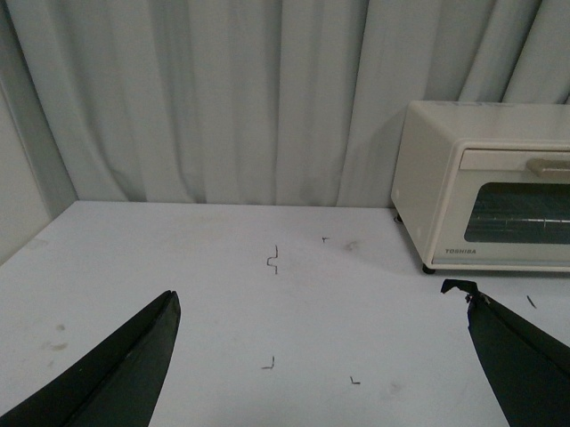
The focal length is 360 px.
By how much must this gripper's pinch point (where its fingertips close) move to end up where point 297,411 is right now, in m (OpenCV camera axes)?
(0.003, 0.162, 0.234)

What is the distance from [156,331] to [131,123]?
566mm

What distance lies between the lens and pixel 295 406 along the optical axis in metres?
0.339

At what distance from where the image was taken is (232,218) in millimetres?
639

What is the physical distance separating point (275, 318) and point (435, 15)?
1.520 ft

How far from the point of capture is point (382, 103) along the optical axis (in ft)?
1.812

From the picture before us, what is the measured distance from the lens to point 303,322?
43.2cm

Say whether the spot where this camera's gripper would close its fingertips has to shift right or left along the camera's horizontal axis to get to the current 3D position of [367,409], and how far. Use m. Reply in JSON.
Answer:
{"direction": "right", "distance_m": 0.070}

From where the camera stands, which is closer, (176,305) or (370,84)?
(176,305)

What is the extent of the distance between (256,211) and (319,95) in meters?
0.235

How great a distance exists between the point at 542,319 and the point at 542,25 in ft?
1.320

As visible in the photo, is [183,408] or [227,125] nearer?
[183,408]

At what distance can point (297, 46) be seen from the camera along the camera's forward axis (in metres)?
0.507

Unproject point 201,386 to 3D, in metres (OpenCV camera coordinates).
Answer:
(-0.083, 0.169, 0.355)

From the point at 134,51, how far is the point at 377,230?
474 millimetres

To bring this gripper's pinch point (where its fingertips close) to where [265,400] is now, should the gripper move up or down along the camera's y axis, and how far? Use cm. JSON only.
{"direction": "down", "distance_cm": 15.6}

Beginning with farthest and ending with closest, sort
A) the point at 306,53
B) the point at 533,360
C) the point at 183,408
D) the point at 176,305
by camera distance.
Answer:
1. the point at 306,53
2. the point at 183,408
3. the point at 176,305
4. the point at 533,360

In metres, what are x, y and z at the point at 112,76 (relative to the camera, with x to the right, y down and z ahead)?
(-0.263, -0.218, 0.539)

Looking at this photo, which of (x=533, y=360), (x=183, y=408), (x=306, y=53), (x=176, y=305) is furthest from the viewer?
(x=306, y=53)

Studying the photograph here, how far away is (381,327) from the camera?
426 millimetres

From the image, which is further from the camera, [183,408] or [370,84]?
[370,84]

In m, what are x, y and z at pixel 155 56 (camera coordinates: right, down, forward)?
(-0.189, -0.238, 0.517)

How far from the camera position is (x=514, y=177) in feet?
1.336

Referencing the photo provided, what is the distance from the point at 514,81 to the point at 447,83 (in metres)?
0.101

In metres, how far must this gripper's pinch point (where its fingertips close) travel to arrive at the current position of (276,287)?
0.390

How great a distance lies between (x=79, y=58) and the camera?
1.717 feet

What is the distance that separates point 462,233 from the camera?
0.456 meters
